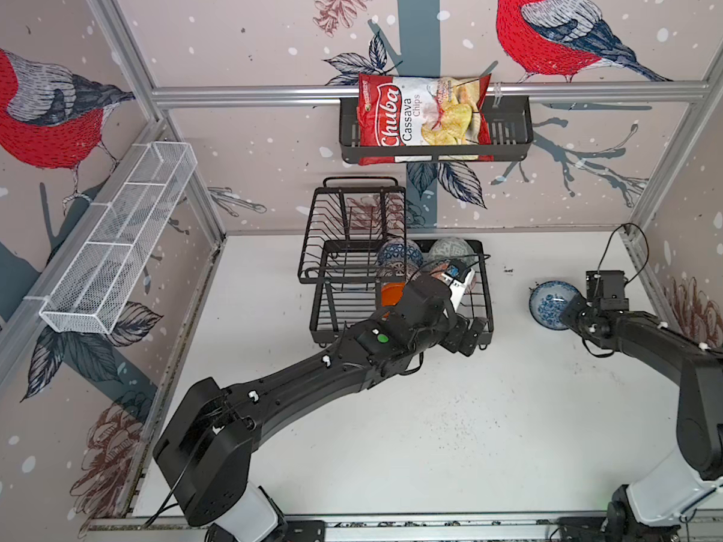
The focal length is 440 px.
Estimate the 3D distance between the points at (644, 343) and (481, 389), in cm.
38.3
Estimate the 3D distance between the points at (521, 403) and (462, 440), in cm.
15.2
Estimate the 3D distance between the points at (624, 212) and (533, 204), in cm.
26.0
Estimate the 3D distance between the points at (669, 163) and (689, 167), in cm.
5.0
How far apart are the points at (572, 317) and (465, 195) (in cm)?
48.6
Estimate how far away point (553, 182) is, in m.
1.19
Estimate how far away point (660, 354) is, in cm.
59.2
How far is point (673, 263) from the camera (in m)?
1.13
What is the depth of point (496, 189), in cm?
121.0
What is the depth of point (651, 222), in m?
1.22
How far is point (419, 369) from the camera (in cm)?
70.2
